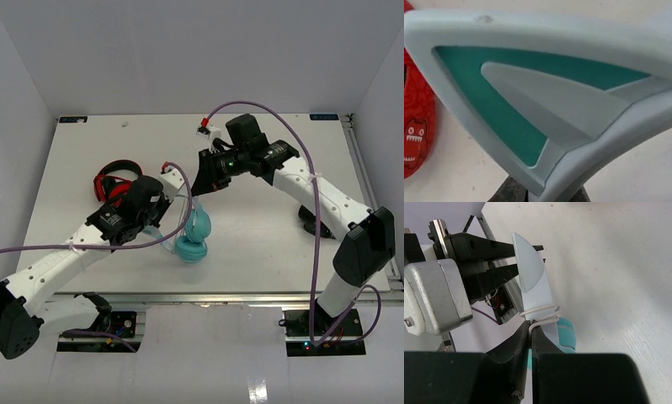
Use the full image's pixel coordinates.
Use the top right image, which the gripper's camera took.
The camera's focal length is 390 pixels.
Q1. Need depth of the cat ear at (550, 81) from the camera. Give it in meters. Leave out the unit.
A1. 0.073

Q2. Quick one: depth of the spot at pixel (596, 80) in meters? Leave out the unit.
A2. 0.071

Q3. Is the spot at pixel (585, 176) less than 0.2 meters out from the lens? Return a boolean.
A3. true

Q4. Say the depth of the spot at pixel (579, 98). Give it in meters. Leave out the unit.
A4. 0.075

Q5. What's the length of the vector from the cat ear at (550, 81) to the spot at pixel (579, 98) in meters? Leave out the unit.
A5. 0.007

Q6. Tell me if the spot at pixel (642, 43) is farther away than the spot at pixel (599, 157). Return a boolean.
A6. false

